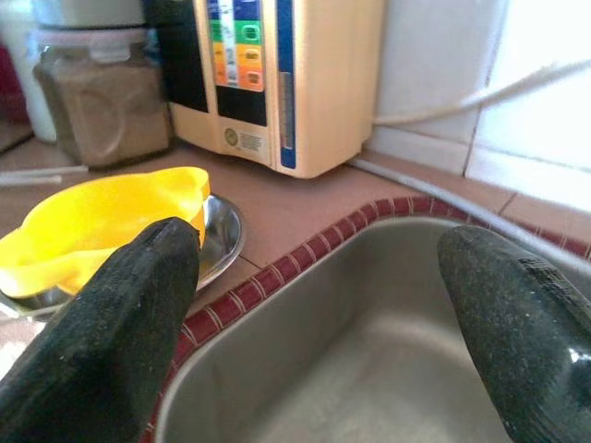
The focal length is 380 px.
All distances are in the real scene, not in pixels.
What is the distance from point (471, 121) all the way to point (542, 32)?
0.095 meters

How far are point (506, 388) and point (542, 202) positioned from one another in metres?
0.358

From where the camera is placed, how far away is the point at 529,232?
320 millimetres

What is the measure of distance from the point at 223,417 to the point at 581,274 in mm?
293

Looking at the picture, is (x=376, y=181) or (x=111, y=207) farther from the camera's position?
(x=376, y=181)

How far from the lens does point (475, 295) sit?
0.082 metres

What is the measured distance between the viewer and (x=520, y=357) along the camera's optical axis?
0.222 feet

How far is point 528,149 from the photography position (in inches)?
14.27

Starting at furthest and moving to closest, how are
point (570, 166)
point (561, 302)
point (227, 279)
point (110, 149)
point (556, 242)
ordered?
point (110, 149) > point (570, 166) > point (556, 242) > point (227, 279) > point (561, 302)

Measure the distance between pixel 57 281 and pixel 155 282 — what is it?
16.2 cm

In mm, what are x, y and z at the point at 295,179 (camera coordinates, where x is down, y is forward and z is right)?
(-39, 408, 1)

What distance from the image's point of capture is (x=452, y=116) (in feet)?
1.313

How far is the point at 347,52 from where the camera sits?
13.38 inches

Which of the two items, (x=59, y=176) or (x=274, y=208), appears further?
(x=59, y=176)

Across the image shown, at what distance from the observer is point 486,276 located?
78mm

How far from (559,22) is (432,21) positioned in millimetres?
113

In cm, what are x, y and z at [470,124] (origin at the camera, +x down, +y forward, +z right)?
(-9.6, 39.1, 18.8)

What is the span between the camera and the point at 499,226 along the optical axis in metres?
0.326

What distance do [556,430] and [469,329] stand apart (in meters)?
0.026

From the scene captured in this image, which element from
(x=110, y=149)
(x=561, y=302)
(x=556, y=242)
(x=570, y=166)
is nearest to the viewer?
(x=561, y=302)

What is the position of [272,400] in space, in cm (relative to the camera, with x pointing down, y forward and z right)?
(16.4, 32.5, -1.9)

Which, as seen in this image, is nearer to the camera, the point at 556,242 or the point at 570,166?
the point at 556,242

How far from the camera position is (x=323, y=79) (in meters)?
0.329
